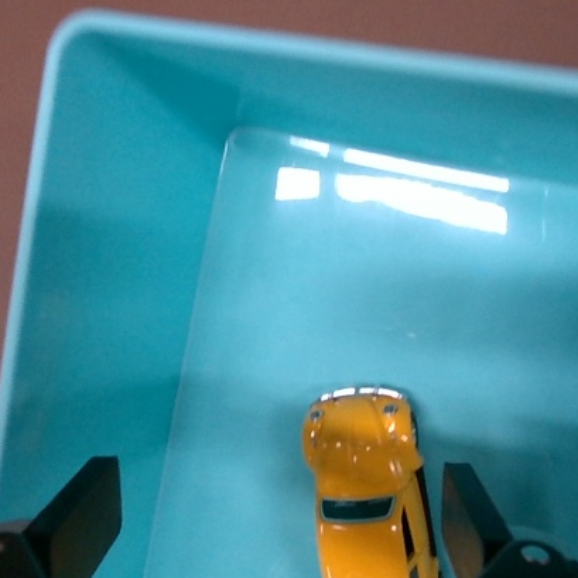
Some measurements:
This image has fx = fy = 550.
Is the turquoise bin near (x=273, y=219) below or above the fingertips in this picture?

Above

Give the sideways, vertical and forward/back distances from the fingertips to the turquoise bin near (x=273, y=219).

1.0cm to the left, 8.5cm up and 9.8cm forward

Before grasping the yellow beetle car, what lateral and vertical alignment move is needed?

3.2cm to the right and 3.2cm down

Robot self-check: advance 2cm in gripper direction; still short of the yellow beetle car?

Yes

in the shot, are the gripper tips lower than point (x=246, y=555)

No

